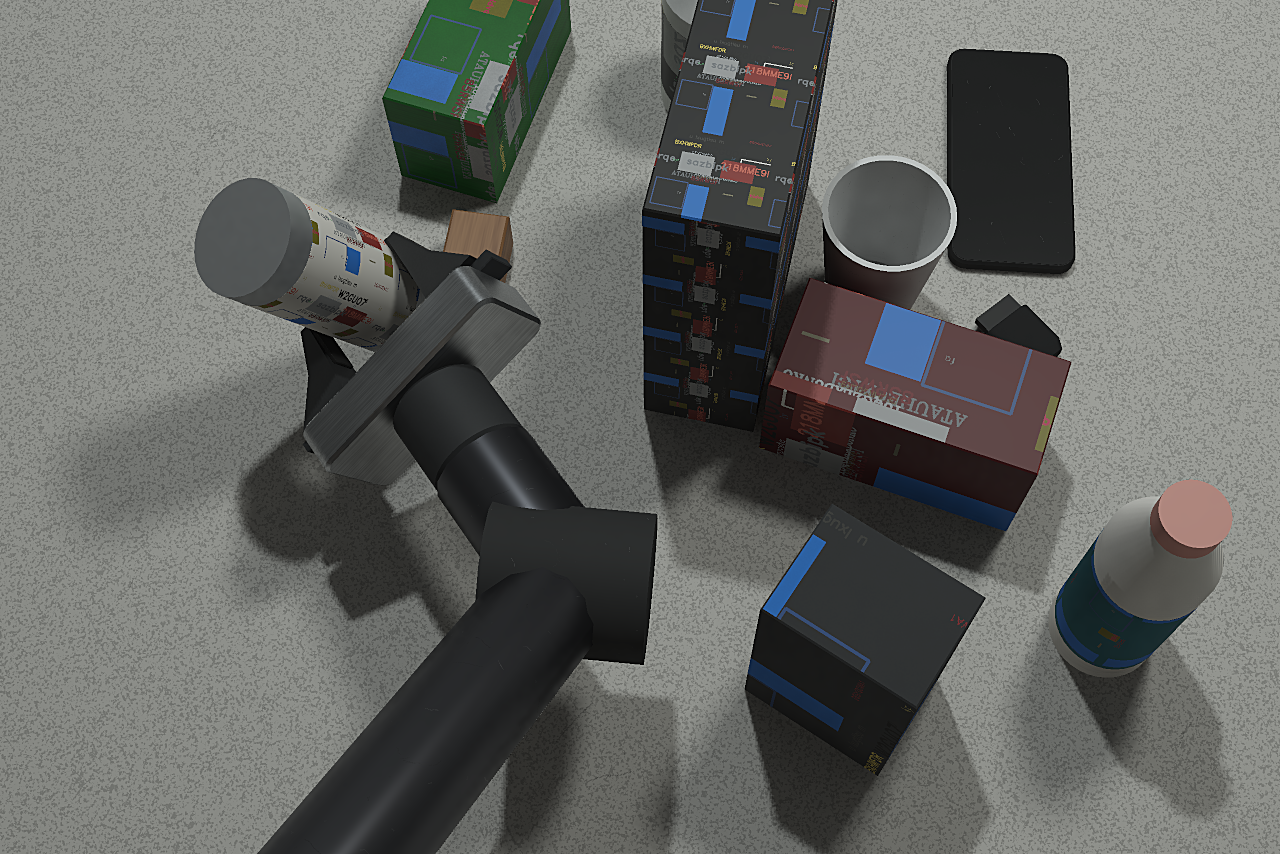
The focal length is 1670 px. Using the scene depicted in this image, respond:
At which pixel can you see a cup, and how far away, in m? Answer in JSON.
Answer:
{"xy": [886, 227], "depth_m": 0.883}

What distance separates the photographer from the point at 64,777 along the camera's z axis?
2.632 feet

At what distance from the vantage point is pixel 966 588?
703 millimetres

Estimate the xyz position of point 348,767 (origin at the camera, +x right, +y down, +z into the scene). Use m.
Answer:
(-0.105, 0.122, 0.602)

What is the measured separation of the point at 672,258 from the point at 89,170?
0.394 meters

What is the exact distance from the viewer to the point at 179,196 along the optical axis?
0.933 m

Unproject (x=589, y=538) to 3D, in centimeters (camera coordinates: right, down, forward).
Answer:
(-2.1, 4.6, 69.6)

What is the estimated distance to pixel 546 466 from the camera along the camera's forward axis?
2.402 feet

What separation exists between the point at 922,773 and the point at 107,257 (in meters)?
0.513

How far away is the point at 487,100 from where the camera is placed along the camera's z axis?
34.13 inches

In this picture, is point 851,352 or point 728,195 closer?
point 728,195

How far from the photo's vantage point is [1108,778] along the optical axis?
0.799 meters

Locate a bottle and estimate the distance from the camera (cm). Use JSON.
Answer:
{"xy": [303, 264], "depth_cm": 73.4}

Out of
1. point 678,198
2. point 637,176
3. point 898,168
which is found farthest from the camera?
point 637,176

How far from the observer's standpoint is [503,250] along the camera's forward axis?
0.887m

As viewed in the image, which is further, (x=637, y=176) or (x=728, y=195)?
(x=637, y=176)

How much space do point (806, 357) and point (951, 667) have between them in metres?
0.169

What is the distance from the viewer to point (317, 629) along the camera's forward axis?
831 millimetres
